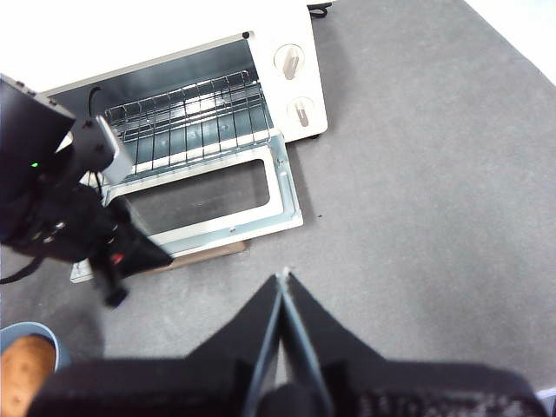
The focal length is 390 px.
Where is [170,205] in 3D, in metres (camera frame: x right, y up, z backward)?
(-0.165, 0.003, -0.568)

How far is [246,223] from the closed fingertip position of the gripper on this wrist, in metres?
0.337

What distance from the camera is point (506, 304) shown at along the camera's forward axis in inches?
15.63

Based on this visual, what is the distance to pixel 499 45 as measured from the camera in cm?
63.3

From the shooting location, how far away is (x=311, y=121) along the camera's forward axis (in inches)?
21.15

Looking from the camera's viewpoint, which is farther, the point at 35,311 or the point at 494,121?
the point at 494,121

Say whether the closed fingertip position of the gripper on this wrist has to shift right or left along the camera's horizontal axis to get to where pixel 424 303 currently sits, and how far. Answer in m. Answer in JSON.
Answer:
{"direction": "right", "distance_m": 0.147}

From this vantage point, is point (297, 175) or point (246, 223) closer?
point (246, 223)

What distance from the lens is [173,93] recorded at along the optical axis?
2.048 feet

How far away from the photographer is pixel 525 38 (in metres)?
0.628

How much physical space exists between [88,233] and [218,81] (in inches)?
14.83

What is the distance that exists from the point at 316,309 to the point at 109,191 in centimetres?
54.0

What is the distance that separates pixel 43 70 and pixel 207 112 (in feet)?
0.733

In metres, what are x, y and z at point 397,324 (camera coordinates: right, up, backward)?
(0.116, -0.121, -0.406)

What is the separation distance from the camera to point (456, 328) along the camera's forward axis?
1.288 ft

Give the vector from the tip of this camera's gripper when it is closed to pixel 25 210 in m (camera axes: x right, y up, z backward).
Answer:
(-0.189, 0.023, -0.154)

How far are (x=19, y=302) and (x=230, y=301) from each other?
28.9 cm

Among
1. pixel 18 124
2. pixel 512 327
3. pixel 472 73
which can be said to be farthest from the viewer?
pixel 472 73

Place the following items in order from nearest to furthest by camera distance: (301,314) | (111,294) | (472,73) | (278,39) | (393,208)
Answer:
(301,314) → (111,294) → (278,39) → (393,208) → (472,73)

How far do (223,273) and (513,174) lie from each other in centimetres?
37.8

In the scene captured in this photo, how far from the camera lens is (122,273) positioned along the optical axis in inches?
13.87

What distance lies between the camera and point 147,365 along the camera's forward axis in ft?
0.184

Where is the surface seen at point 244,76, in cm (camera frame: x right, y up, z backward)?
(-6.4, 20.8, -62.6)

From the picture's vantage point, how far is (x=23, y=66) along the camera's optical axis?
444 millimetres

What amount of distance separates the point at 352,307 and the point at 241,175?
25.6 centimetres

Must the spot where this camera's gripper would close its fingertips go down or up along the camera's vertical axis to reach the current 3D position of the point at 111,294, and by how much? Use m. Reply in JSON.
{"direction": "down", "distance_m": 0.050}

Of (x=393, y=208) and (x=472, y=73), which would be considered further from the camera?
(x=472, y=73)
